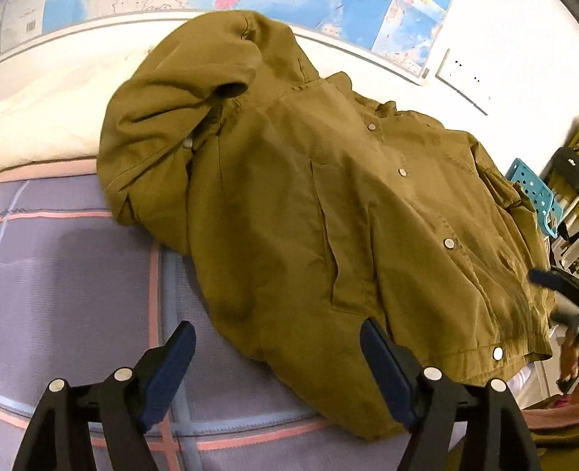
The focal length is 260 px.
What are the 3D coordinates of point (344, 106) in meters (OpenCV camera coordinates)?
(0.077, -0.177, 0.311)

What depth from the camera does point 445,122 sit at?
1.769 ft

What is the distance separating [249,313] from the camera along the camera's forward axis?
5.55 inches

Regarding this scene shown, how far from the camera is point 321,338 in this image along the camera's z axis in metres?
0.134

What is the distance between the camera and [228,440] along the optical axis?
0.321 feet

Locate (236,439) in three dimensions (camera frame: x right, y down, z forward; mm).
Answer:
(-26, 107, 100)

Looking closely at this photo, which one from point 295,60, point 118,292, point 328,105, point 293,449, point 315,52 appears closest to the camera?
point 293,449

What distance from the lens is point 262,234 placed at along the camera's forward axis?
154 millimetres

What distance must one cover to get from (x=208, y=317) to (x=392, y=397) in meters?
0.116

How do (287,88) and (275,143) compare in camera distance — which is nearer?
(275,143)

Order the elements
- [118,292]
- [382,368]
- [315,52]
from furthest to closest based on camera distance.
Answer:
[315,52] > [118,292] > [382,368]

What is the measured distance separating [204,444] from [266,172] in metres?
0.173

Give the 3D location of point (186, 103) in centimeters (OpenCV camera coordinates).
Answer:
(-5.8, -7.7, 12.3)

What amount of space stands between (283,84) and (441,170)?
0.977 ft

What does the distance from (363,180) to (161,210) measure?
0.503 ft

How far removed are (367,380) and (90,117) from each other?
0.961ft

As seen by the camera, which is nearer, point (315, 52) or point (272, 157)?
point (272, 157)

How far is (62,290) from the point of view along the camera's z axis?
0.371ft

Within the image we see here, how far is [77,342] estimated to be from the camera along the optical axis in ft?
0.325

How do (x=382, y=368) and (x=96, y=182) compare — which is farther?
(x=96, y=182)

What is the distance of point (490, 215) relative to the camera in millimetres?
340

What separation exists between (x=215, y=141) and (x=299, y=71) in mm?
135

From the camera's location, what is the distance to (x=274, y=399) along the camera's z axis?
12.5cm
